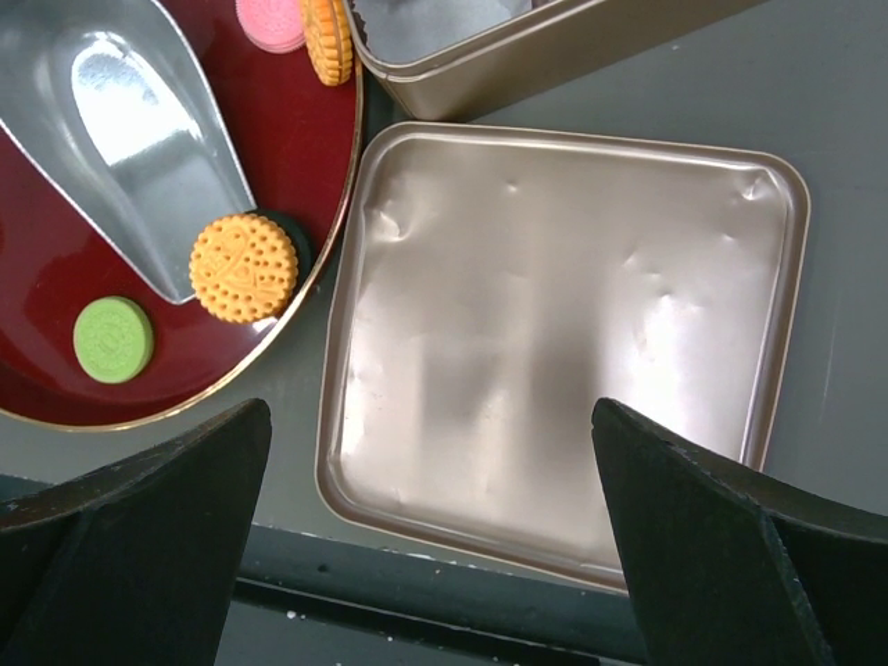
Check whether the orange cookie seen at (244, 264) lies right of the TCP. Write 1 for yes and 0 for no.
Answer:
0
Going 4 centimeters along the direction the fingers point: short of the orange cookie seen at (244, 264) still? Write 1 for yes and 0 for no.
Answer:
1
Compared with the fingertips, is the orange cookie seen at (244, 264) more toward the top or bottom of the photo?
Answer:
top
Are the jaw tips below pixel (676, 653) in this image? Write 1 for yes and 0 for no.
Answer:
0
